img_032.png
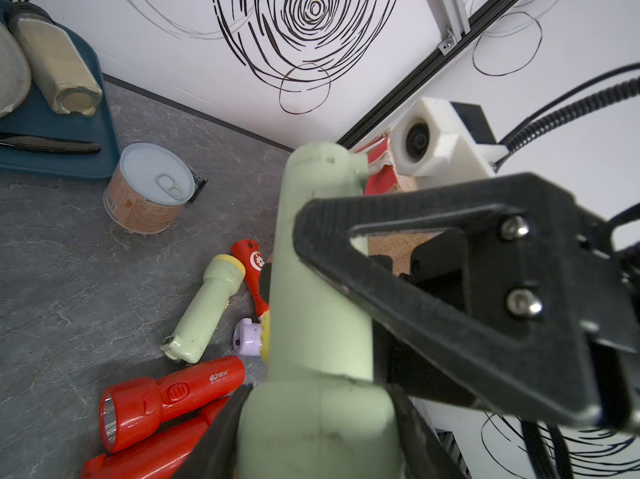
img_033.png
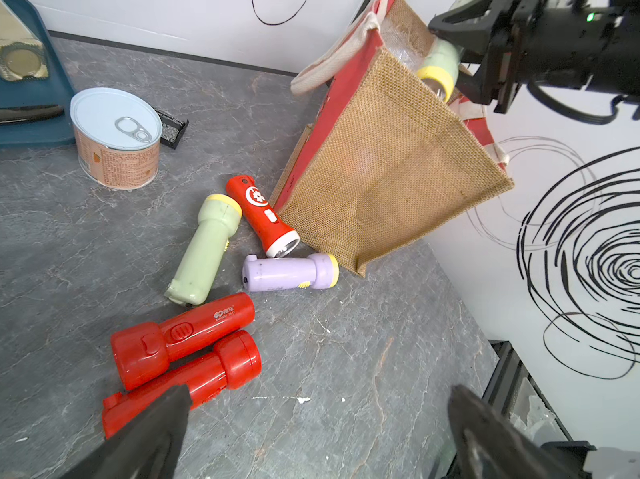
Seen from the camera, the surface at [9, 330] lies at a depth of 20.8cm.
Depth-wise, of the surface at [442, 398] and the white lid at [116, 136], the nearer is the white lid at [116, 136].
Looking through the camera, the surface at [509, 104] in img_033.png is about 29.6cm away.
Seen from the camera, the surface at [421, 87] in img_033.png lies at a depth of 24.4cm.
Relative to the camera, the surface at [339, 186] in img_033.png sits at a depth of 34.8cm.
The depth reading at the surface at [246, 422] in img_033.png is 26.4cm.
